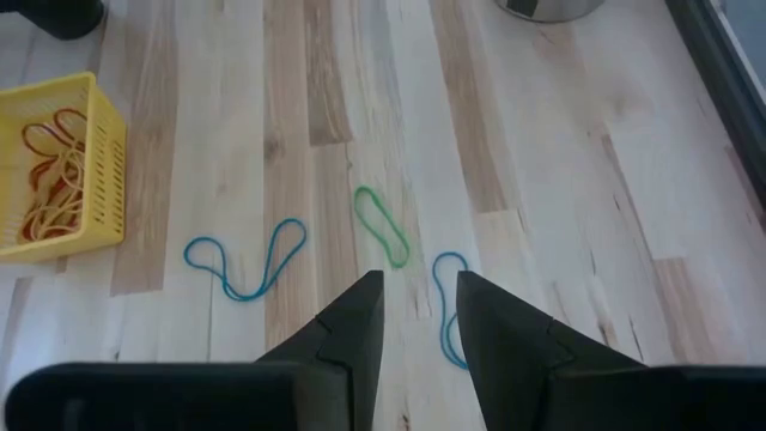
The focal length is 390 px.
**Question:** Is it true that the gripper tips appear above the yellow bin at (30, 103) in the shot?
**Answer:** No.

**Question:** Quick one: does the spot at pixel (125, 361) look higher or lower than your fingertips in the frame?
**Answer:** The spot at pixel (125, 361) is lower in the frame.

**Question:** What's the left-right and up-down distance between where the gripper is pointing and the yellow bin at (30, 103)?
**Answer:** Adjust 32.4 centimetres to the left and 3.1 centimetres up.

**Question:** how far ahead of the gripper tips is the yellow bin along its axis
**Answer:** Roughly 25.8 centimetres ahead of the tips.

